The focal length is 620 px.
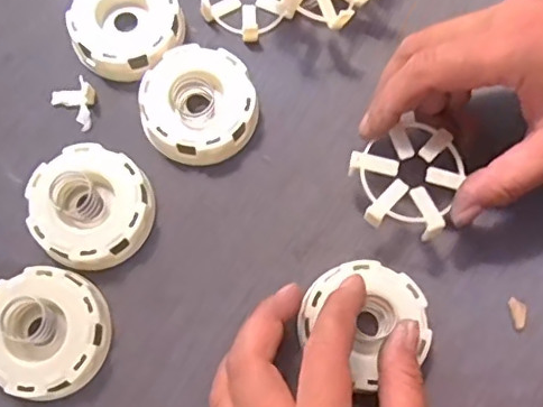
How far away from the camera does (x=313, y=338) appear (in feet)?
0.922

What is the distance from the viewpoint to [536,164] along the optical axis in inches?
11.77

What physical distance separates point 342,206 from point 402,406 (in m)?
0.115

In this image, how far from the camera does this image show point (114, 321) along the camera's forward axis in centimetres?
33.0

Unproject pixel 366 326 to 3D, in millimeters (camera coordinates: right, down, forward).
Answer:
(50, 65, 330)

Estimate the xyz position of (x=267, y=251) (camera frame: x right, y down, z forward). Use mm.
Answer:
(-2, 27, 343)

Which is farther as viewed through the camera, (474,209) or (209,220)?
(209,220)

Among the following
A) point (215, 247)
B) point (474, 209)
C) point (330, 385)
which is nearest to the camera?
point (330, 385)

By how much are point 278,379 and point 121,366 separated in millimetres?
90

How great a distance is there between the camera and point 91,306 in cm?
31.5

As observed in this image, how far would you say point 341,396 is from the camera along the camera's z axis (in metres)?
0.265

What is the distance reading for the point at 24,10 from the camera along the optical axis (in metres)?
0.381

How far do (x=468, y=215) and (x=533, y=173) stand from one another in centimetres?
3.6

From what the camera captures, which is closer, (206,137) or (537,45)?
(537,45)

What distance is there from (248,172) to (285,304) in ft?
0.275

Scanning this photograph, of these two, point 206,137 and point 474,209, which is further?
point 206,137

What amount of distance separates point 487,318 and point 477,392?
0.039 metres

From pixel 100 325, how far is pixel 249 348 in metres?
0.083

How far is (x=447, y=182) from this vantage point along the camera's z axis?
1.072 feet

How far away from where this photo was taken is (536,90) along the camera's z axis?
0.942 ft

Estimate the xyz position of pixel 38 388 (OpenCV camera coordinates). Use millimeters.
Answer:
(-115, 91, 304)

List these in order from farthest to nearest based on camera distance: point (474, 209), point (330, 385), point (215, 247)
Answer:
point (215, 247) > point (474, 209) > point (330, 385)

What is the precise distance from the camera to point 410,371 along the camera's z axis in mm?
289
